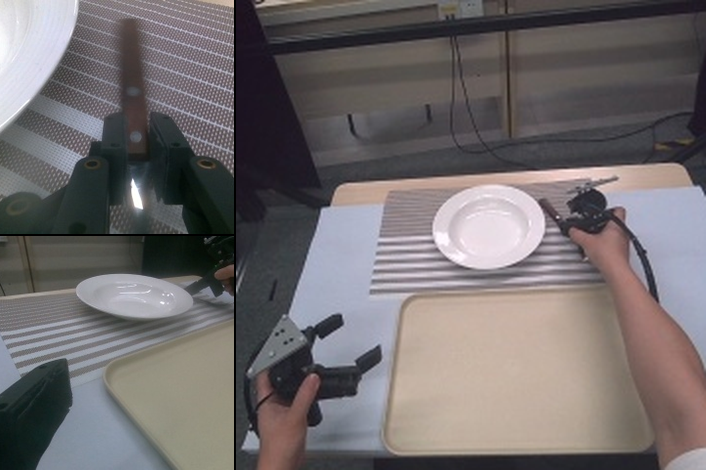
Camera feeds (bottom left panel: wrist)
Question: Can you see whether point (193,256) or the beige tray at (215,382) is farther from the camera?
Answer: point (193,256)

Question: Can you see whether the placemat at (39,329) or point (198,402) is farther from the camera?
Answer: placemat at (39,329)

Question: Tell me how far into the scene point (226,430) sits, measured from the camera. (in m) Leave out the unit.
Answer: 0.19

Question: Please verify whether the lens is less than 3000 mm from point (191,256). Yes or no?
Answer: Yes

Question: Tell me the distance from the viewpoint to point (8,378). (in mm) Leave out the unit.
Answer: 245

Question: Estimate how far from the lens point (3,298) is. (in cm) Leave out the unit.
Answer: 42

